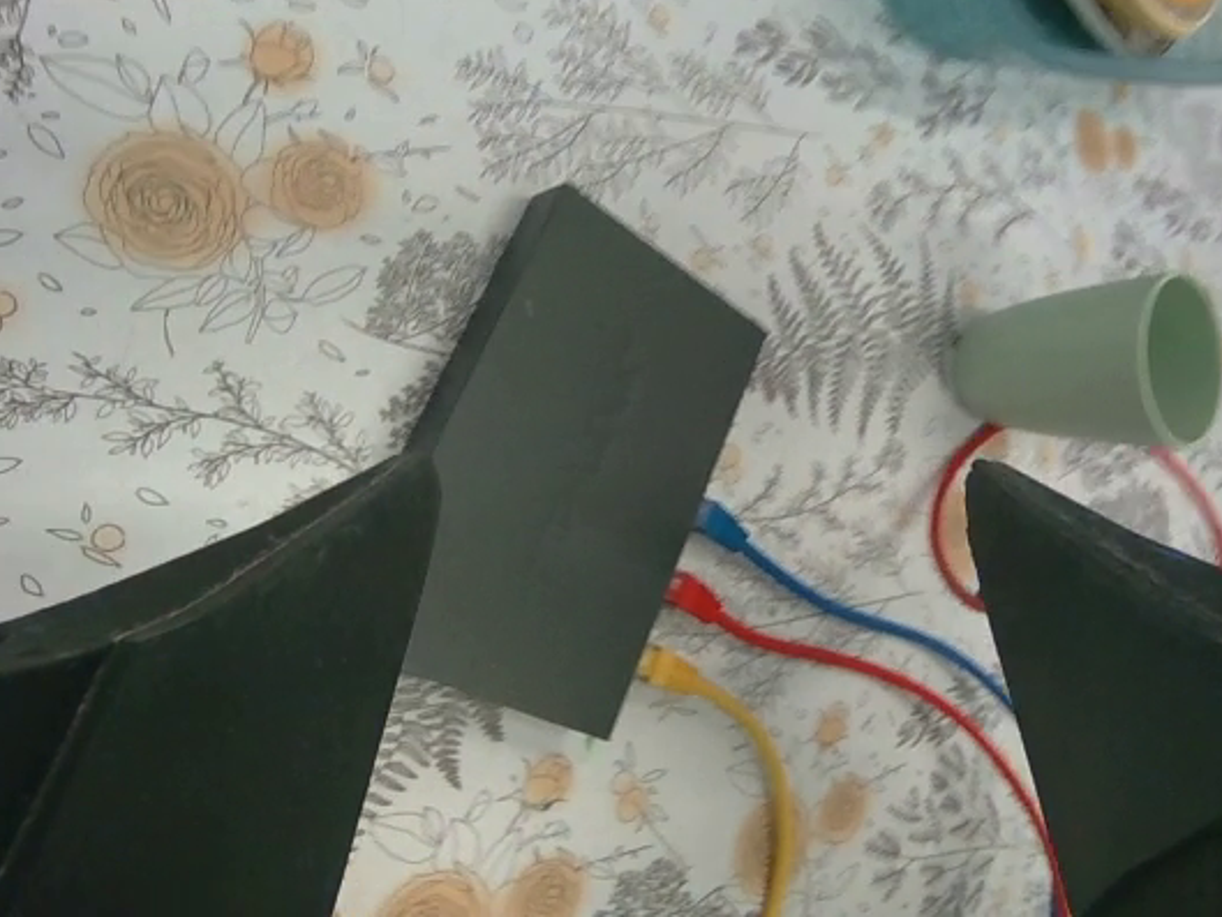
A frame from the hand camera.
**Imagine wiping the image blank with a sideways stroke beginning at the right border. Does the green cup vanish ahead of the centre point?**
Yes

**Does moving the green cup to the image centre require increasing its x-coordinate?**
No

